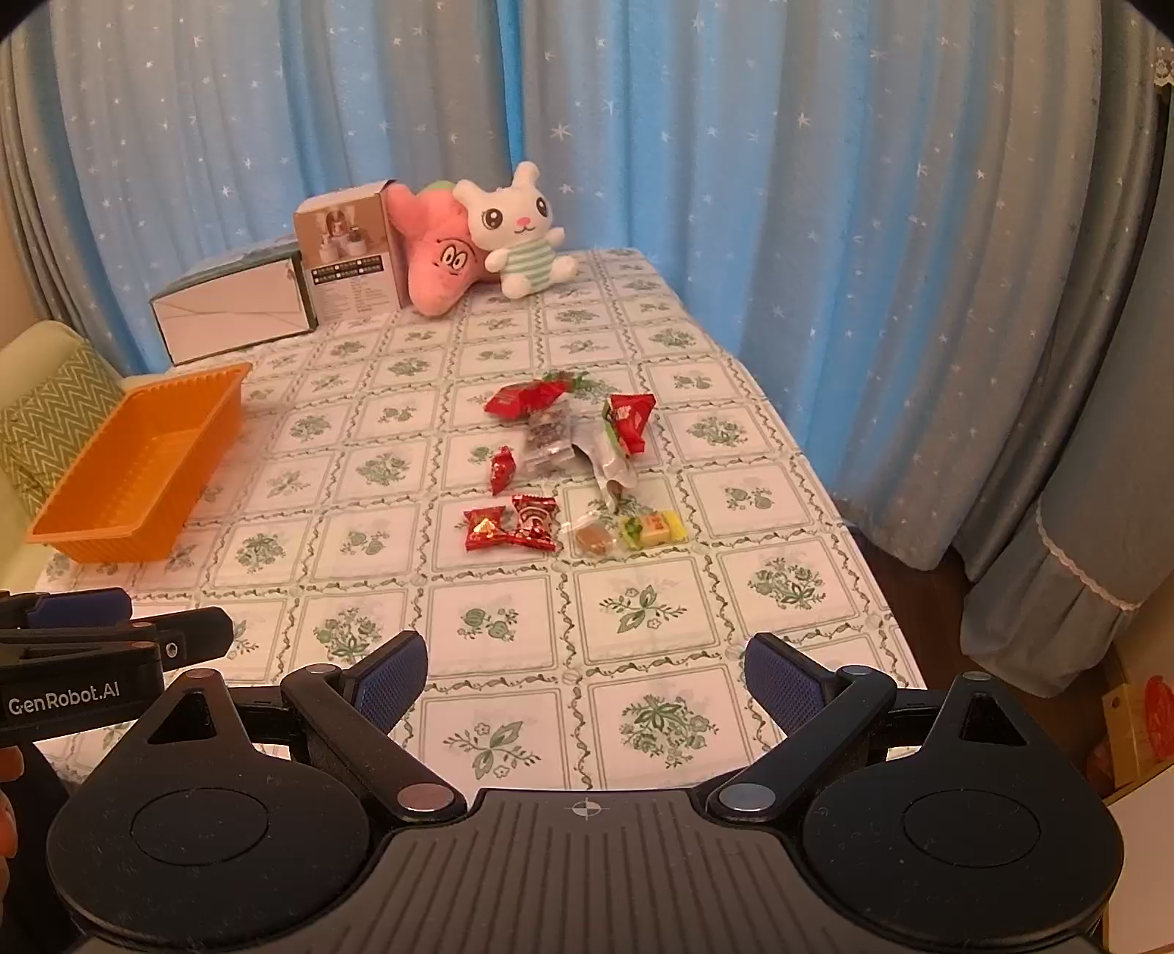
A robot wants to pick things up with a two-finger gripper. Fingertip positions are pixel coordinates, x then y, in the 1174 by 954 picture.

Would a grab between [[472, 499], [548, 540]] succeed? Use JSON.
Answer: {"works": false, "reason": "slips"}

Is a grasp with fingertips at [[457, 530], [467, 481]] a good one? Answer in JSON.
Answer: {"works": false, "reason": "slips"}

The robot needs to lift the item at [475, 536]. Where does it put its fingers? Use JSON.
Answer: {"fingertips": [[459, 538], [560, 516]]}

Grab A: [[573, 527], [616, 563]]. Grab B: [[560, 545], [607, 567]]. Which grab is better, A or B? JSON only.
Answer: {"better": "A", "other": "slips"}

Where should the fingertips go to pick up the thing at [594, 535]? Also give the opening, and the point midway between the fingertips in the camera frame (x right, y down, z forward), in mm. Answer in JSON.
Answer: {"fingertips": [[573, 533], [619, 556]], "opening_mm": 40, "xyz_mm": [7, 26, 392]}

